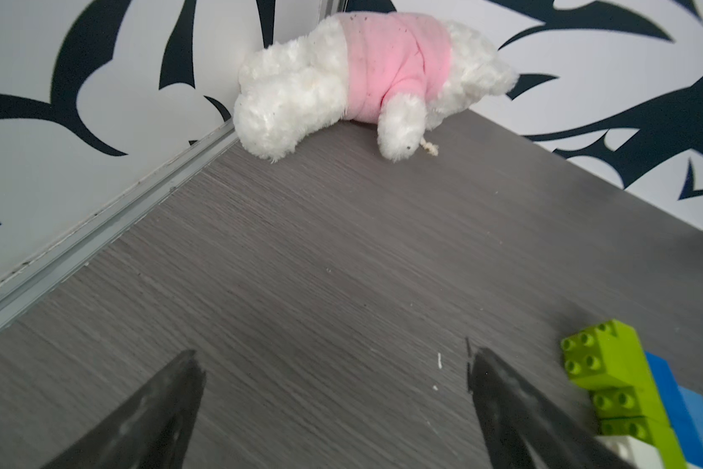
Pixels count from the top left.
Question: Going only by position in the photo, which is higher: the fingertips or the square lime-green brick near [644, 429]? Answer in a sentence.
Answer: In the photo, the fingertips appear higher than the square lime-green brick near [644, 429].

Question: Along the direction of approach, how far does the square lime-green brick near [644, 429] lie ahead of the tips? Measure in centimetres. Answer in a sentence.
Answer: Looking down the gripper's axis, the fingertips are behind the square lime-green brick near [644, 429] by 4.0 cm.

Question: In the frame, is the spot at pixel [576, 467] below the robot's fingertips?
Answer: Yes.

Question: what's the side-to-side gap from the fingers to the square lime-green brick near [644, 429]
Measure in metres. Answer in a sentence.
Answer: The lateral offset of the square lime-green brick near [644, 429] from the gripper fingertips is 0.204 m right.

